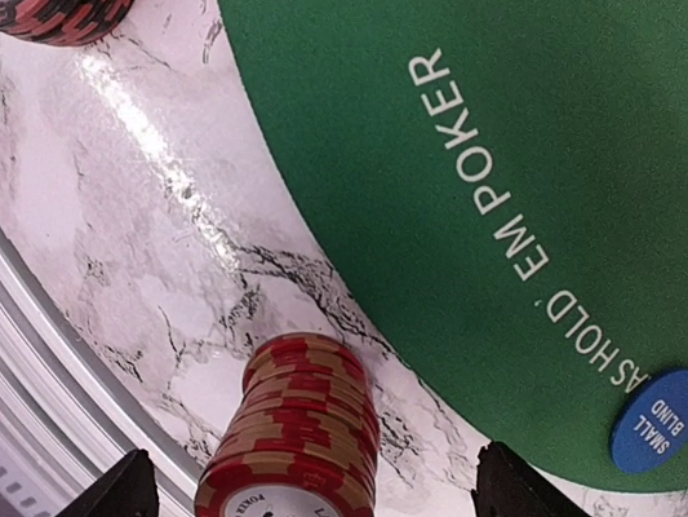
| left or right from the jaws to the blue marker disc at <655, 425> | Right. |
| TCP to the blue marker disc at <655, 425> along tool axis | 2.4 cm. |
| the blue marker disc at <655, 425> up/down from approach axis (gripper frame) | Down: 3.0 cm. |
